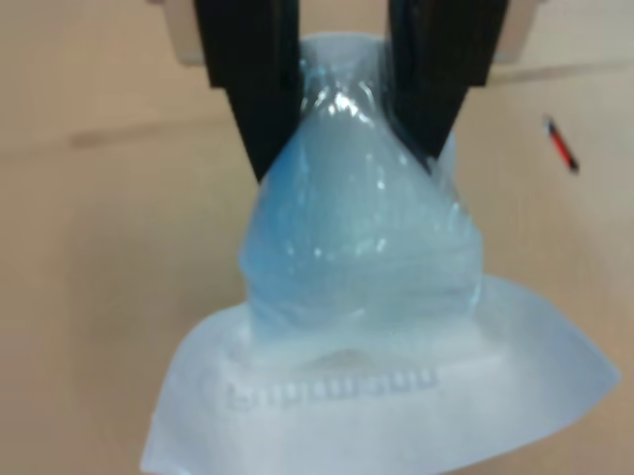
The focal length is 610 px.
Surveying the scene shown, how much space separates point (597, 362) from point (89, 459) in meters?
0.16

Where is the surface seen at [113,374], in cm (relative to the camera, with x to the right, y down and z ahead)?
(-6.3, 4.3, 18.9)

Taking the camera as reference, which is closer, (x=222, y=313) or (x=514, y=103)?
(x=222, y=313)

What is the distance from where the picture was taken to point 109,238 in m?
0.21

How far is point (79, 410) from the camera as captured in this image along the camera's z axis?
182 millimetres

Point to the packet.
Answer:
[367,326]

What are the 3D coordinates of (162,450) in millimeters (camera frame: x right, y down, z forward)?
(-43, 59, 169)

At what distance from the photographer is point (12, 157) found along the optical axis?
8.72 inches

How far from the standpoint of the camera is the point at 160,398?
0.18 m

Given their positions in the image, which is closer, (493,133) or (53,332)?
(53,332)

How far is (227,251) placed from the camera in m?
0.21

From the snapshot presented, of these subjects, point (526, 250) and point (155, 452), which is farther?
point (526, 250)

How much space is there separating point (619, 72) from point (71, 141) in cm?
24.3

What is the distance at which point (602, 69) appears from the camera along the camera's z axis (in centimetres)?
28.9

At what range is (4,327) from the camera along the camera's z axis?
19.2 cm

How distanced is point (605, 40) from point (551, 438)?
0.669 ft

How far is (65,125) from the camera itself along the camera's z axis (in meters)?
0.23

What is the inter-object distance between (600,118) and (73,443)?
0.24 meters
